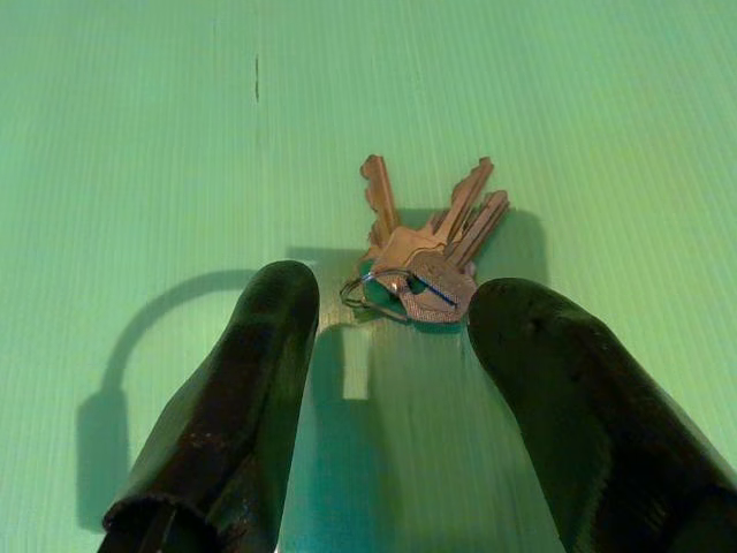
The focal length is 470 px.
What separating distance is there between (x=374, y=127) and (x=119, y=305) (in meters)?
0.09

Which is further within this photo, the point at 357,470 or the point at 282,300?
the point at 357,470

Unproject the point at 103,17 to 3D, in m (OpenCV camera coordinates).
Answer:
(-0.097, -0.094, 0.166)

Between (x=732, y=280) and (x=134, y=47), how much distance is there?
0.20 meters

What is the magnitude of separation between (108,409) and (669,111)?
188 mm

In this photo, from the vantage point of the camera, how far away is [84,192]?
0.477 ft

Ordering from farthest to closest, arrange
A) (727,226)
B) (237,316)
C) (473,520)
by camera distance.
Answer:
1. (727,226)
2. (473,520)
3. (237,316)

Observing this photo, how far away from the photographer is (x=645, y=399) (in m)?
0.06

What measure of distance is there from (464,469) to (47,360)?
11.6cm

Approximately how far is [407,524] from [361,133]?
4.34 inches

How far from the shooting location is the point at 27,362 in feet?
0.42

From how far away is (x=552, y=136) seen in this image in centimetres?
14.2

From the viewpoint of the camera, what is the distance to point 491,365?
99mm

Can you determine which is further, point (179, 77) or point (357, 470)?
point (179, 77)

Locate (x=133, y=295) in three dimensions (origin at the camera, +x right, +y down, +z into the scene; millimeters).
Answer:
(-68, 6, 132)

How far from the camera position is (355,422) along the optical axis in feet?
0.37

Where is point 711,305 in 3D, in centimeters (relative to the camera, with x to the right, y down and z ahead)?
(9.2, 0.8, 12.3)

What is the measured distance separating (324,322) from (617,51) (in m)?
0.13

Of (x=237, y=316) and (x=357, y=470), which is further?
(x=357, y=470)

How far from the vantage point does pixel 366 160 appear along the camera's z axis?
0.459ft

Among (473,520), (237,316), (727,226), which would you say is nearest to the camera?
(237,316)

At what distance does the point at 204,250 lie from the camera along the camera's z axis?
13.5cm

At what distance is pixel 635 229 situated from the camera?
131 mm
